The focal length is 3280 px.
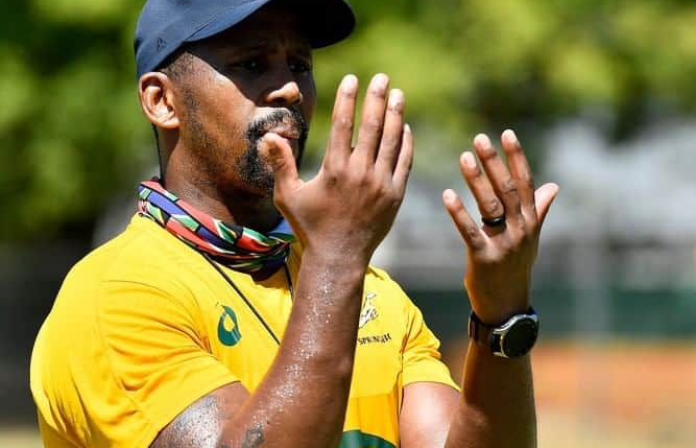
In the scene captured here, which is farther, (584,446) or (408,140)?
(584,446)

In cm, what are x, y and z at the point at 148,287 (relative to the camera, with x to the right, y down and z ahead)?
(-37, 12, 615)

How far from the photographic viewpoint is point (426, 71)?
42664 mm

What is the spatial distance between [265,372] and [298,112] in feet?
2.36

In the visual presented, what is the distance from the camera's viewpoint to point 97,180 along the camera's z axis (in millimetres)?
44137

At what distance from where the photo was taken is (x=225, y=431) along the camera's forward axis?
564 centimetres

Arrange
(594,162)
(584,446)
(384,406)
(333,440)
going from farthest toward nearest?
(594,162) > (584,446) > (384,406) > (333,440)

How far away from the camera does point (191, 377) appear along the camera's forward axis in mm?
5842

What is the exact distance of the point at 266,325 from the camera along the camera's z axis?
6445mm

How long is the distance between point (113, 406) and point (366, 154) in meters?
0.66

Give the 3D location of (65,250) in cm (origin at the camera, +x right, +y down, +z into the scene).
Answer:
(-412, 38, 4766)

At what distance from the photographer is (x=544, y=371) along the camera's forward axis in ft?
147

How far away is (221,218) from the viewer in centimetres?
678

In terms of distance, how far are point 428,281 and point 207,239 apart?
129ft

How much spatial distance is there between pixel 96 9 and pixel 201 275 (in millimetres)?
34622

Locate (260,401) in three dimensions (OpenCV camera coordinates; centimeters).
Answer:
(-15, 30, 557)

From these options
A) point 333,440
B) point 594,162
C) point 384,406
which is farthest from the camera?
point 594,162

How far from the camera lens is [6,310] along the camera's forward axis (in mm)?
47157

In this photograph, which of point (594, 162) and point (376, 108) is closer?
point (376, 108)

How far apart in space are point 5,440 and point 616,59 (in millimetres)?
10129

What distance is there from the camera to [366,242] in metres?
5.71

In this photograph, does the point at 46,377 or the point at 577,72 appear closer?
the point at 46,377

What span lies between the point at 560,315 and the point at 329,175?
128ft
